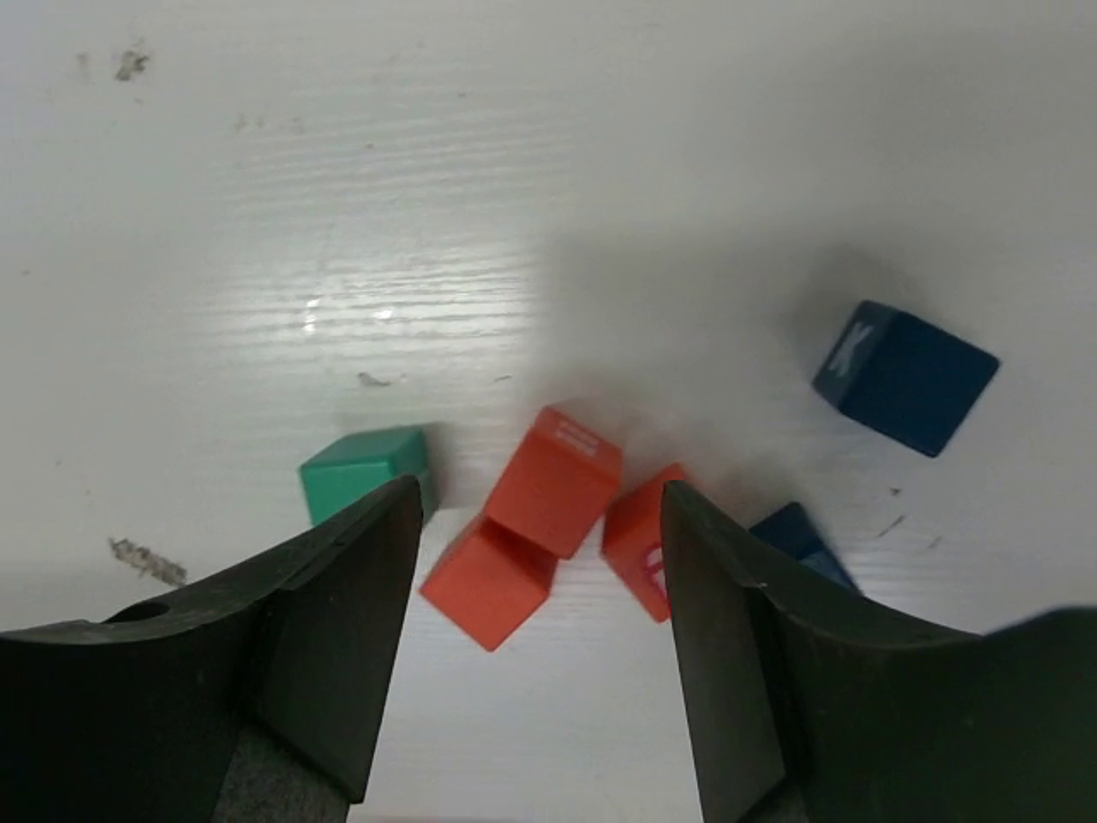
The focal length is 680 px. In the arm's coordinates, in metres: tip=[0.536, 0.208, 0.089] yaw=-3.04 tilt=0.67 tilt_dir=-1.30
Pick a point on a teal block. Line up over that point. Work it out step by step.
Teal block: at (360, 472)
Where the gripper would land: (561, 448)
Error right in the image ≈ -0.058 m
Error up in the image ≈ -0.009 m
Image right, in the arm's axes = (cos(yaw), sin(yaw)) = (cos(-3.04), sin(-3.04)) = (-0.995, -0.101)
Image up, in the arm's axes = (-sin(yaw), cos(yaw)) = (0.101, -0.995)
Move = error right × image right + error up × image up = -0.058 × (-0.995, -0.101) + (-0.009) × (0.101, -0.995) = (0.057, 0.015) m
Target = tip + move = (0.536, 0.208) + (0.057, 0.015) = (0.593, 0.223) m
Distance to move = √(0.057² + 0.015²) = 0.059 m
Lined up before moving (within 0.02 m)? 0.059 ≥ 0.02, so no
